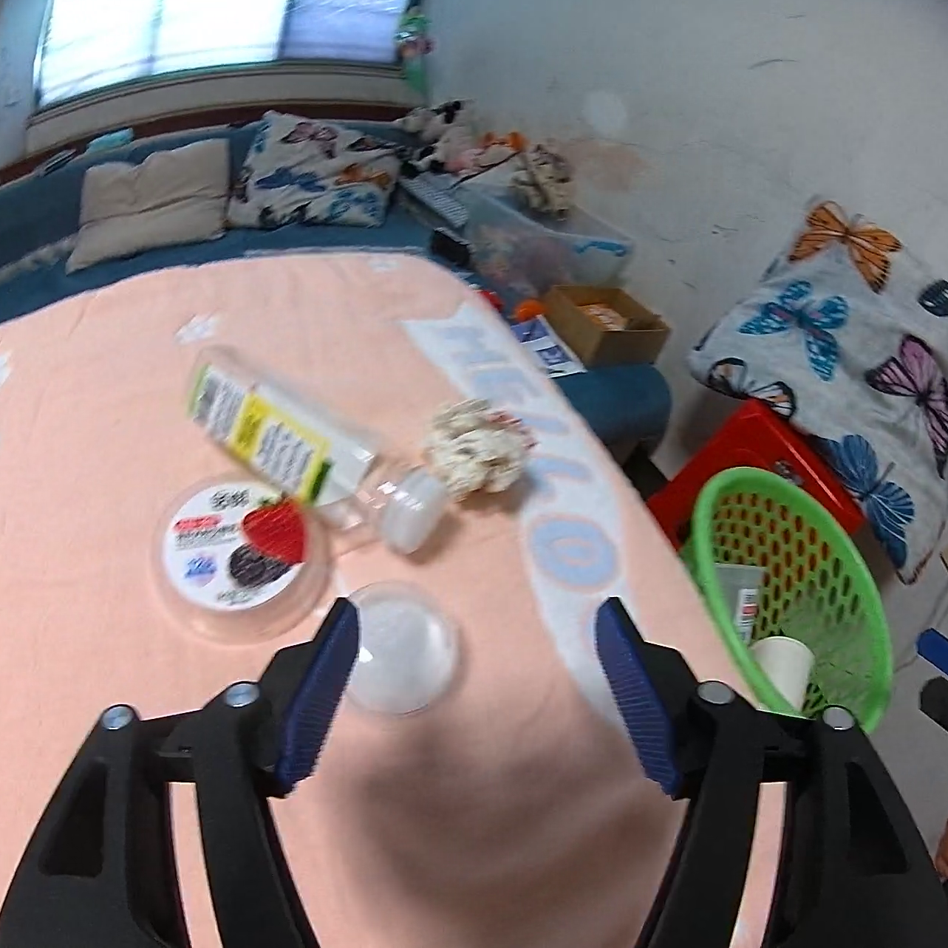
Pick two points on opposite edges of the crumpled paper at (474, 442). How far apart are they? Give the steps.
True size ≈ 5.8 cm
Opposite edges: (450, 405), (506, 489)
Size in the image = √((506 - 450)² + (489 - 405)²) = 101 px
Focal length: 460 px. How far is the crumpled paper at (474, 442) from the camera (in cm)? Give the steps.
Depth = focal length · true size / size in the image = 460 · 5.8 / 101 = 26.4 cm
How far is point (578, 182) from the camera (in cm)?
112.5
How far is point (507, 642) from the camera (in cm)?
21.8
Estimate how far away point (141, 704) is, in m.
0.148
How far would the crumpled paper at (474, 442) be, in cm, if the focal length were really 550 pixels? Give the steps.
Depth = focal length · true size / size in the image = 550 · 5.8 / 101 = 31.6 cm
